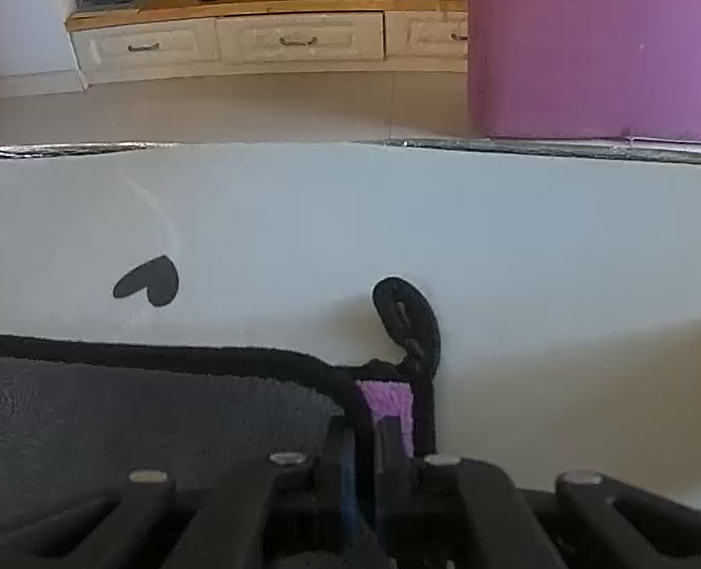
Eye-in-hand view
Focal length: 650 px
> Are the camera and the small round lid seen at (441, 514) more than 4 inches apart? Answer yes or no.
no small round lid visible
> Which object has the greater depth, the point at (551, 191) or the point at (517, 368)?
point at (551, 191)
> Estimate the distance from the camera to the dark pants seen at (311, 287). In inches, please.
no dark pants in this image
> Where in the image can you see any towel?
(7, 414)
> Note to self: check how much farther the point at (483, 252) is from the camera than the point at (323, 515). In inches, please.
6.1
